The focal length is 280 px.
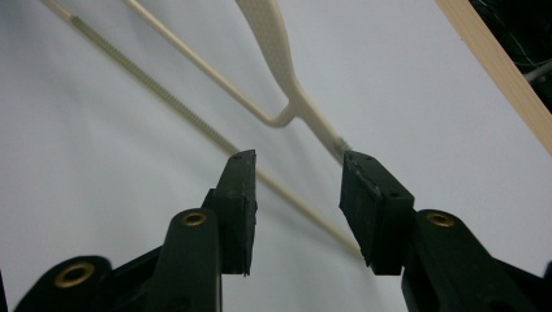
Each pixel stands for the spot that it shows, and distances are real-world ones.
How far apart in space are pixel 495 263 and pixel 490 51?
1.382 ft

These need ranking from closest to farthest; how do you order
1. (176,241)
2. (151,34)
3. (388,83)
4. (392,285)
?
(176,241) → (392,285) → (151,34) → (388,83)

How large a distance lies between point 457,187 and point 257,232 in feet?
0.648

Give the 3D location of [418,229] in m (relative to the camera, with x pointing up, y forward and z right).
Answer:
(-0.018, 0.069, 0.035)

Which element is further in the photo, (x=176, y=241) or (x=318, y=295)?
(x=318, y=295)

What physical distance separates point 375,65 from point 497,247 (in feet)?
0.685

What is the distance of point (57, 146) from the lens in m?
0.201

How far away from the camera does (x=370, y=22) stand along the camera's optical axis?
0.326 metres

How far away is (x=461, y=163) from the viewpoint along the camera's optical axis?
0.918 ft

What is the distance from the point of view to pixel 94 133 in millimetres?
210

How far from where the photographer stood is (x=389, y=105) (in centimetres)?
28.5

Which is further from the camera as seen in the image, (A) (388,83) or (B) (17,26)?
(A) (388,83)

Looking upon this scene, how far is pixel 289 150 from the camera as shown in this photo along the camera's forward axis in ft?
0.791

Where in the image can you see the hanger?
(274, 39)

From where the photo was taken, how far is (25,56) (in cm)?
21.8

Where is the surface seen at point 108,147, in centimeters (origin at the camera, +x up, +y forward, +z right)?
(0.7, 20.9, -12.3)

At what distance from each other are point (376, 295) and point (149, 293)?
207mm

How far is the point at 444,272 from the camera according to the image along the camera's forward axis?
56 mm
